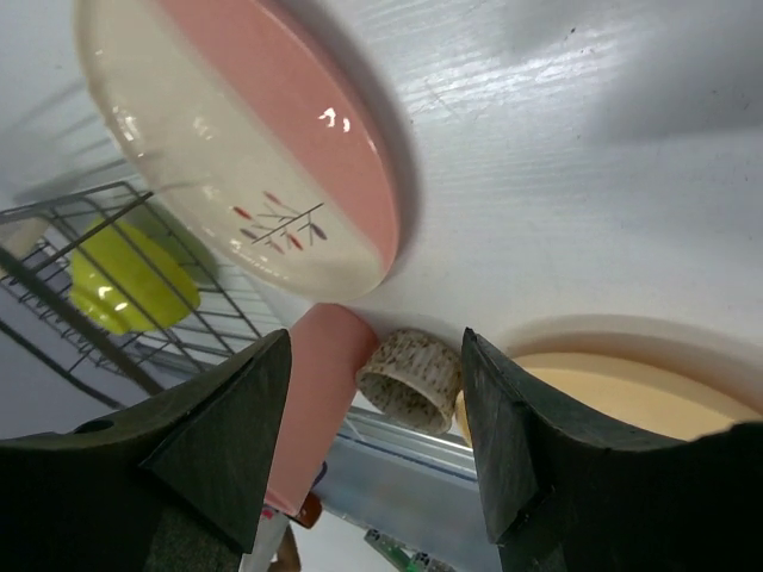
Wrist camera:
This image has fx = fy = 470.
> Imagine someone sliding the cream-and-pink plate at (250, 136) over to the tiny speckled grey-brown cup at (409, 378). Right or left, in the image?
Right
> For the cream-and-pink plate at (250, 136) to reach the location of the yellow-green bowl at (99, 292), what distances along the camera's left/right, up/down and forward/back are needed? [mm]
147 mm to the left, then 88 mm down, then 101 mm forward
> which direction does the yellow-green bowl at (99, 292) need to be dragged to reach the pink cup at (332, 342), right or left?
Right
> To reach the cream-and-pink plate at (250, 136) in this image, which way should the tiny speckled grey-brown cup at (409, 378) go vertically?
Up
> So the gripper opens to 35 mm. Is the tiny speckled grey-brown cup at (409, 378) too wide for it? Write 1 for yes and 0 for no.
1
